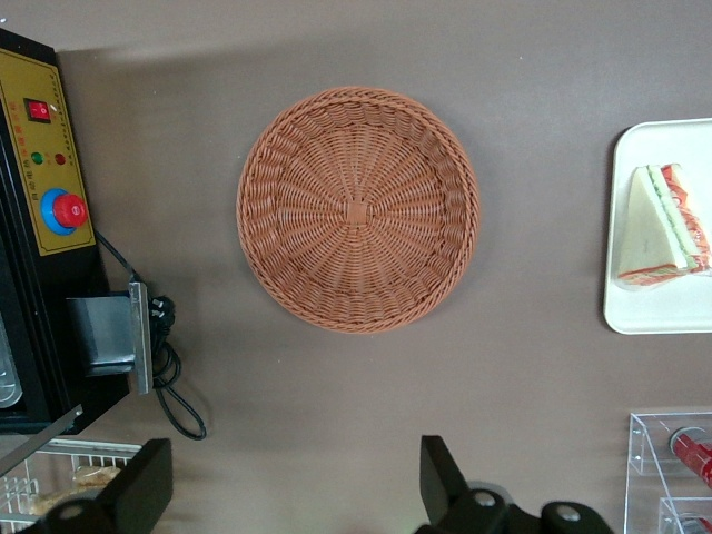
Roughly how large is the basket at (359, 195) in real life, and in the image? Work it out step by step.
Actual size: about 29.6 cm
Edges: (358, 87), (358, 332)
Size in the image = 332 - 87 = 245 px
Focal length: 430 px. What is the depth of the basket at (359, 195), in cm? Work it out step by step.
Depth = focal length * actual size / size in the image = 430 * 29.6 / 245 = 52.0 cm
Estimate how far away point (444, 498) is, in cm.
11.6
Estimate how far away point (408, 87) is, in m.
0.531
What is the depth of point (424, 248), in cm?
55.8
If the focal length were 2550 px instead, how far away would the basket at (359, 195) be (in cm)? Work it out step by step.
Depth = focal length * actual size / size in the image = 2550 * 29.6 / 245 = 308.1 cm
